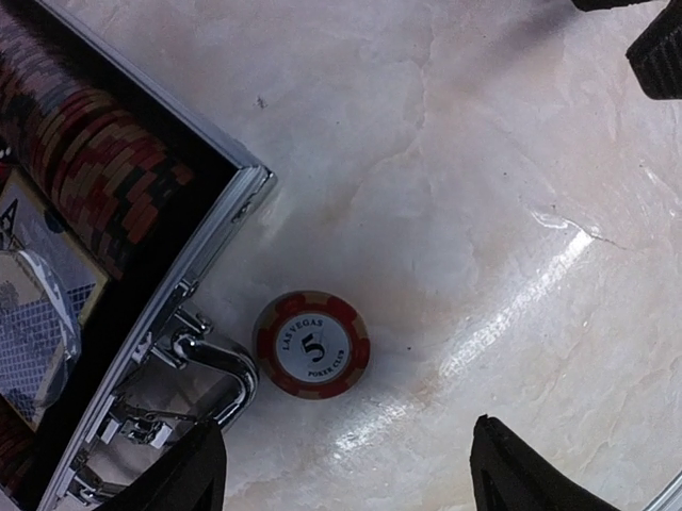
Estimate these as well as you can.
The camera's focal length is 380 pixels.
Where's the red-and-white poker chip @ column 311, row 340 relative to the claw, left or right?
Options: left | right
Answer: left
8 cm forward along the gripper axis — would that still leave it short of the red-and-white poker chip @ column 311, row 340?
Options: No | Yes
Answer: No
